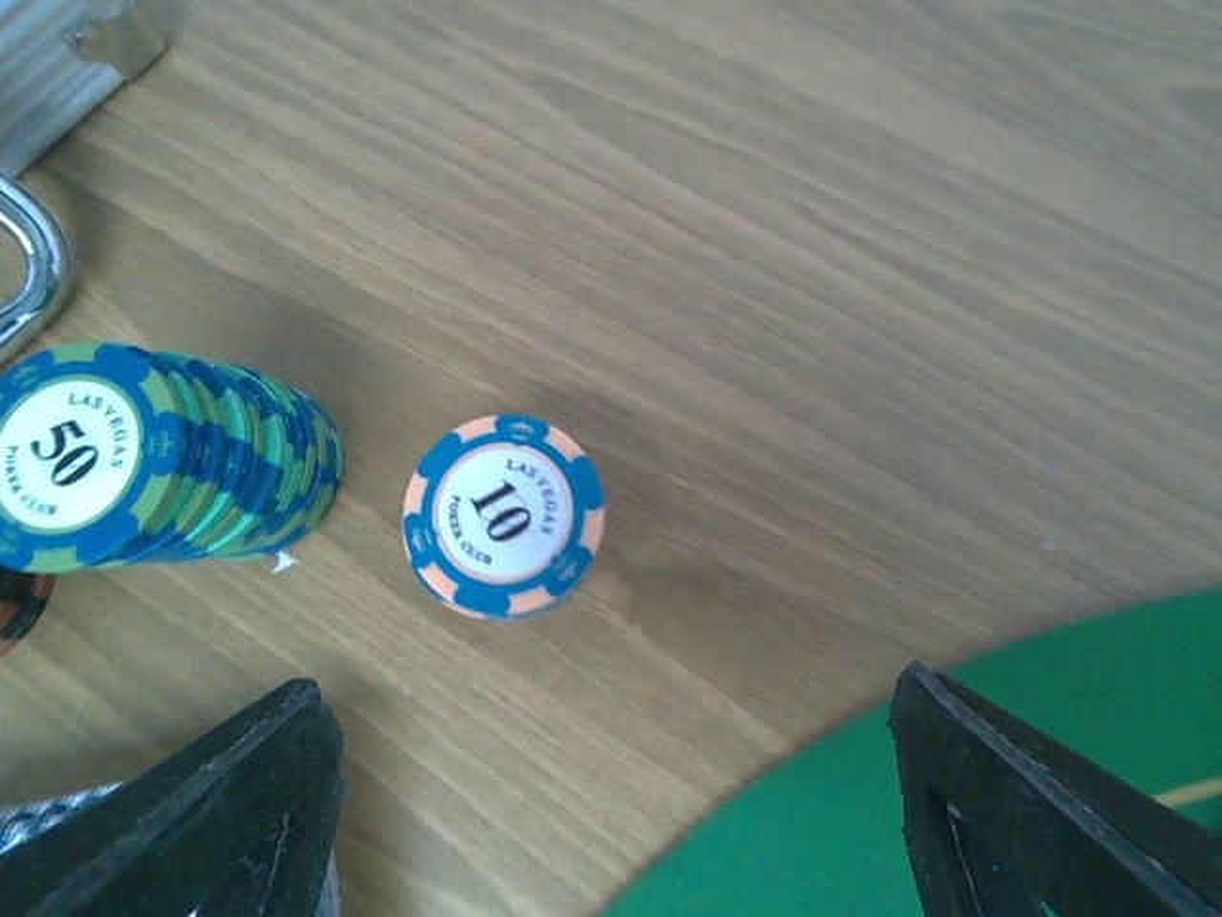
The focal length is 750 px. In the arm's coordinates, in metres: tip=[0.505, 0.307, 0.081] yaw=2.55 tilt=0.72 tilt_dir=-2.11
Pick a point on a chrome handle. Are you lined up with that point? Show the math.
Chrome handle: pixel (27, 220)
Going straight down, the gripper lands at: (633, 696)
Error right in the image ≈ -0.135 m
Error up in the image ≈ 0.104 m
Image right, in the arm's axes = (cos(yaw), sin(yaw)) = (cos(2.55), sin(2.55)) = (-0.830, 0.558)
Image up, in the arm's axes = (-sin(yaw), cos(yaw)) = (-0.558, -0.830)
Move = error right × image right + error up × image up = -0.135 × (-0.830, 0.558) + 0.104 × (-0.558, -0.830) = (0.054, -0.162) m
Target = tip + move = (0.505, 0.307) + (0.054, -0.162) = (0.559, 0.145) m
Length of the move = √(0.054² + (-0.162)²) = 0.171 m
Lined up (within 0.02 m)? 0.171 ≥ 0.02, so no
